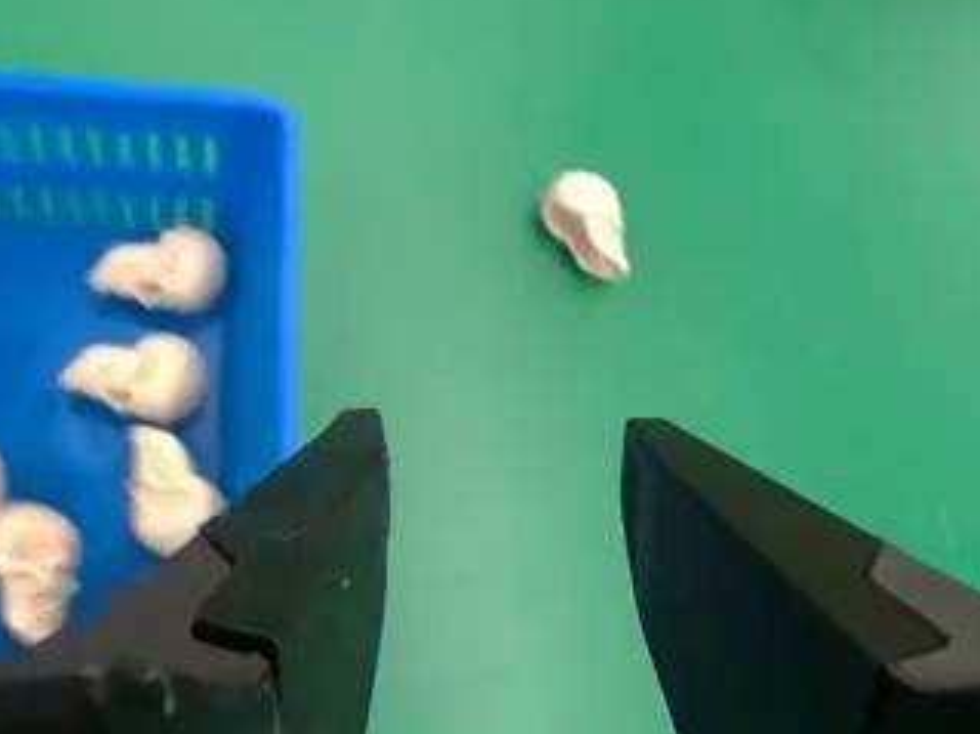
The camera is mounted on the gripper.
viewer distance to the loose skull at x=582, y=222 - 29 centimetres
